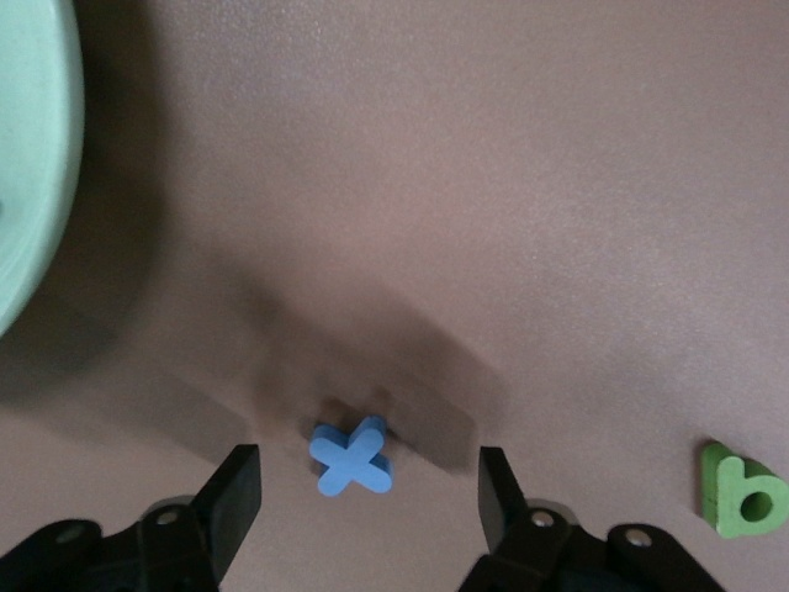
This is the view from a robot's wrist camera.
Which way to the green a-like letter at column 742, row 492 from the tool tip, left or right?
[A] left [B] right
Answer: [B]
